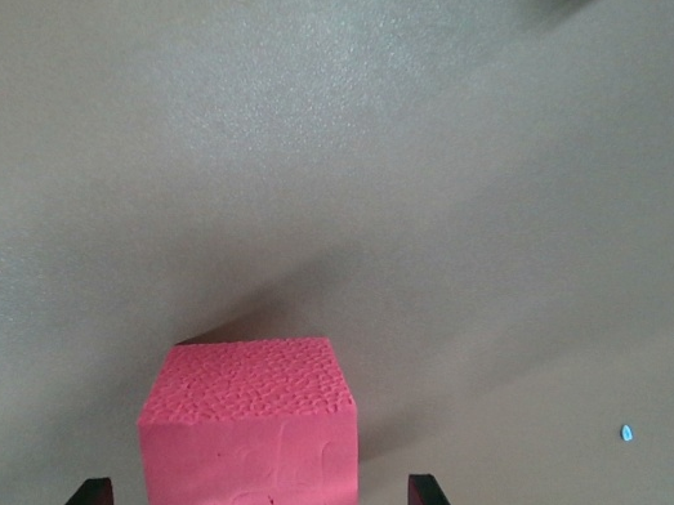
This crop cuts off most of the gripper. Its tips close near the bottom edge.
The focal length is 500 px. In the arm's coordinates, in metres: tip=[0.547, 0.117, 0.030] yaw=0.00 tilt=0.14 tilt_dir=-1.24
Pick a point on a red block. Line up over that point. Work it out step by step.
Red block: pixel (251, 482)
Where the gripper would land: (261, 485)
Offset right in the image ≈ -0.002 m
Offset up in the image ≈ 0.015 m
Image right, in the arm's axes = (cos(yaw), sin(yaw)) = (cos(0.00), sin(0.00)) = (1.000, 0.000)
Image up, in the arm's axes = (-sin(yaw), cos(yaw)) = (0.000, 1.000)
Move = offset right × image right + offset up × image up = -0.002 × (1.000, 0.000) + 0.015 × (0.000, 1.000) = (-0.002, 0.015) m
Target = tip + move = (0.547, 0.117) + (-0.002, 0.015) = (0.545, 0.132) m
Distance to move = √((-0.002)² + 0.015²) = 0.015 m
Lined up before the move (within 0.02 m)? 0.015 < 0.02, so yes
